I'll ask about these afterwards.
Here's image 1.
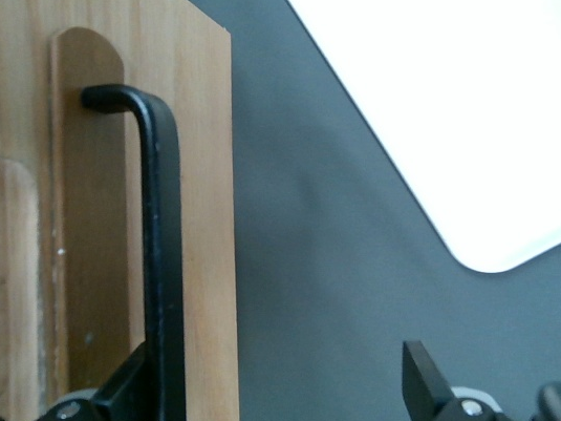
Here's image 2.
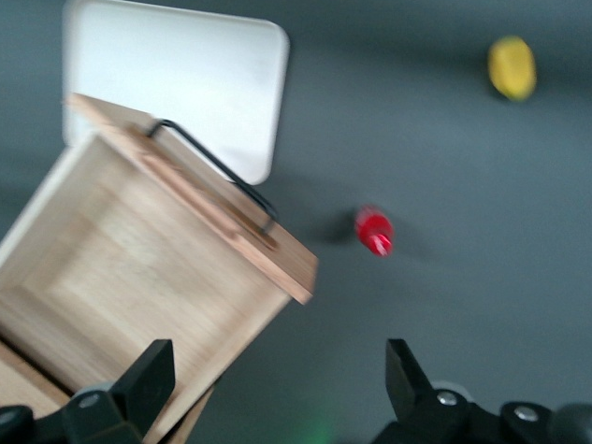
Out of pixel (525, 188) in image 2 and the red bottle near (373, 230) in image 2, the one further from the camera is pixel (525, 188) in image 2.
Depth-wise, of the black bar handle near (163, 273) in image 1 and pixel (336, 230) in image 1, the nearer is the black bar handle near (163, 273) in image 1.
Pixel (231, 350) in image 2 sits 357 mm from the camera.
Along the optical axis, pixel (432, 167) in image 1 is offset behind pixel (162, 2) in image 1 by 161 mm.
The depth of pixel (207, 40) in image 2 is 603 mm.
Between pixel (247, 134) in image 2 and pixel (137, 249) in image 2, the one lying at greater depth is pixel (247, 134) in image 2.
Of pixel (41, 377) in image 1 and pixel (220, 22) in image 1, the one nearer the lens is pixel (41, 377) in image 1.
